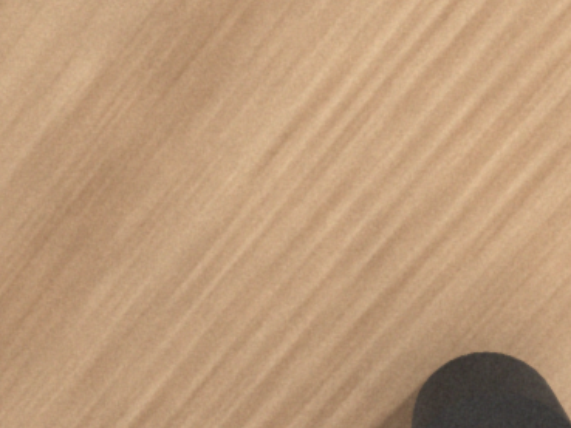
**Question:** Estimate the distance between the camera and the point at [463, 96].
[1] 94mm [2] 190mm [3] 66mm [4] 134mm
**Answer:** [4]

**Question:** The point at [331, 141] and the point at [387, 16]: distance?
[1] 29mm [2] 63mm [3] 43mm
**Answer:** [1]

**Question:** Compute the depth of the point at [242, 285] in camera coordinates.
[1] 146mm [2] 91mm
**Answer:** [1]

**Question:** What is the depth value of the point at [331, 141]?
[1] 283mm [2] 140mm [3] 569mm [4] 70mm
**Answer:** [2]

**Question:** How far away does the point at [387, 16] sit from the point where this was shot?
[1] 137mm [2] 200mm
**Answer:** [1]

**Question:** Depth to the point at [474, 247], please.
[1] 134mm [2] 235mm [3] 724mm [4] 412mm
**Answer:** [1]

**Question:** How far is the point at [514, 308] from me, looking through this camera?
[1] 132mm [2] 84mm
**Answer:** [1]

